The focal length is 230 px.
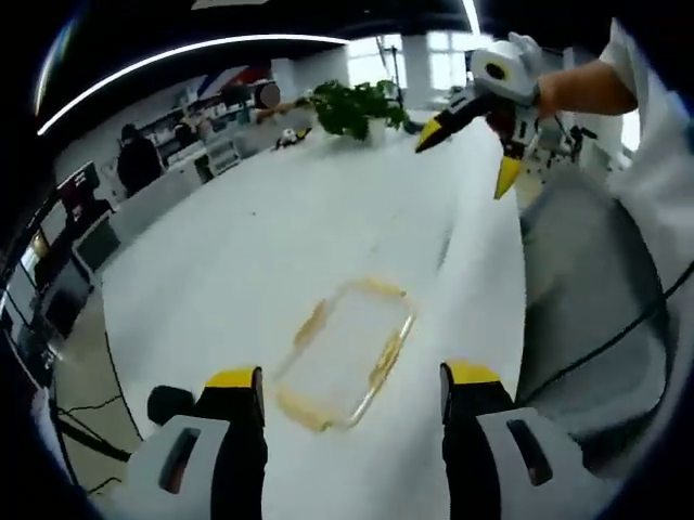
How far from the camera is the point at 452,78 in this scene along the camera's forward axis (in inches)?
129.50

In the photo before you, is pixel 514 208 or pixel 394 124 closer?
pixel 514 208

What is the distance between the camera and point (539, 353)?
20.1 cm

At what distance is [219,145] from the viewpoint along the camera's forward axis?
212.9 cm

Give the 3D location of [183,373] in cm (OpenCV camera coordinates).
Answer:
(-24.7, 16.5, 23.7)

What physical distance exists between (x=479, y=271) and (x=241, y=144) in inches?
111.83

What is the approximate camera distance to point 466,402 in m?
0.069

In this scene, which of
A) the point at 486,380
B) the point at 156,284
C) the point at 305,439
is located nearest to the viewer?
the point at 486,380

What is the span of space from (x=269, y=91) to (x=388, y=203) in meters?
1.998

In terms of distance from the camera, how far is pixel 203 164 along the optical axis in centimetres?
210.2

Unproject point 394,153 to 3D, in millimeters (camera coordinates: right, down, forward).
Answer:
(144, -376, 736)

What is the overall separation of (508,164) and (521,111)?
0.247 ft

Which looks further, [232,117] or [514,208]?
[232,117]

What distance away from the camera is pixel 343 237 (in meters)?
0.410

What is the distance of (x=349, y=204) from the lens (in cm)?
49.5

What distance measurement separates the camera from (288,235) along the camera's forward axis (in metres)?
0.440

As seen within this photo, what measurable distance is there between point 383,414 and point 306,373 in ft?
0.322
